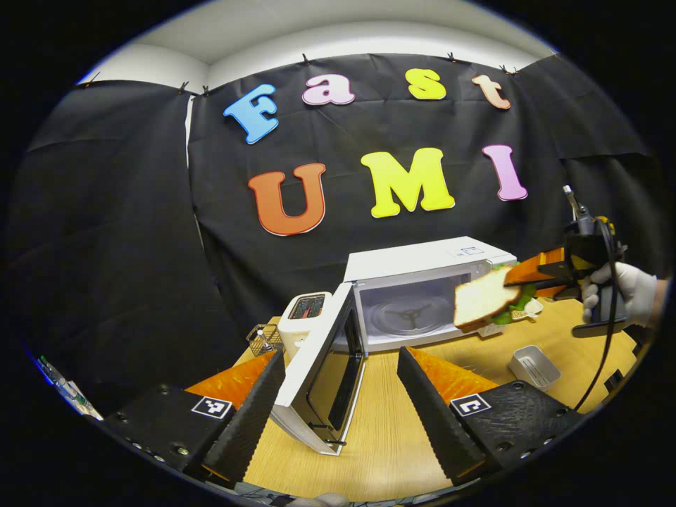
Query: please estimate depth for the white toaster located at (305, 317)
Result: about 47.2 centimeters
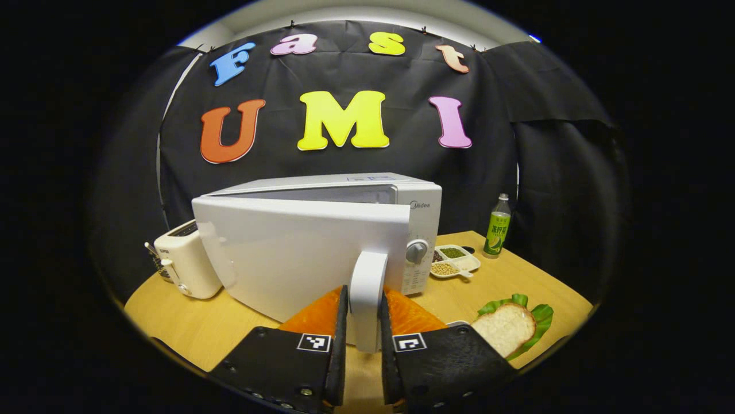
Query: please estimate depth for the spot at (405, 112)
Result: about 60.9 centimeters
